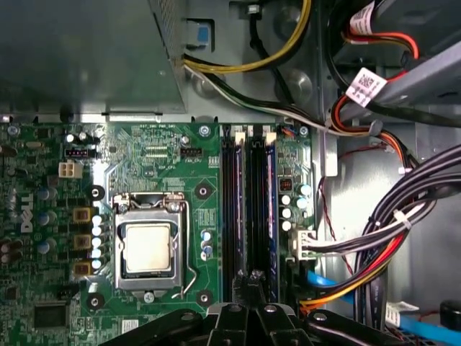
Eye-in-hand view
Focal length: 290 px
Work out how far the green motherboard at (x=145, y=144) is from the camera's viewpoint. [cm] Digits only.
20.3
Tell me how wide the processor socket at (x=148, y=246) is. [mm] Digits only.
30
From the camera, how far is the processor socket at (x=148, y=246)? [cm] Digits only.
19.4
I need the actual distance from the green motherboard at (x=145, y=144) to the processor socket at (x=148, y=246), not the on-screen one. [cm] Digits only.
7.1
